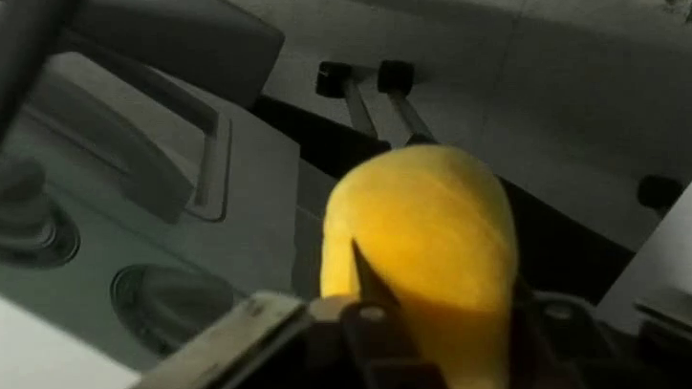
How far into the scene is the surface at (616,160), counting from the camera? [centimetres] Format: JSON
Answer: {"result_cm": 111.7}
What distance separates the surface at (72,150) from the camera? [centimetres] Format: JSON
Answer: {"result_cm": 29.5}
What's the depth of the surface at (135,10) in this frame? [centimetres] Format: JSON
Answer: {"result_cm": 38.7}
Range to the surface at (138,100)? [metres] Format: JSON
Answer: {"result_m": 0.377}
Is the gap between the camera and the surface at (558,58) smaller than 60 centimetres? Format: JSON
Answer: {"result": false}
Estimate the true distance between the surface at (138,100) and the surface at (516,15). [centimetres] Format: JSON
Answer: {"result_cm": 79.3}
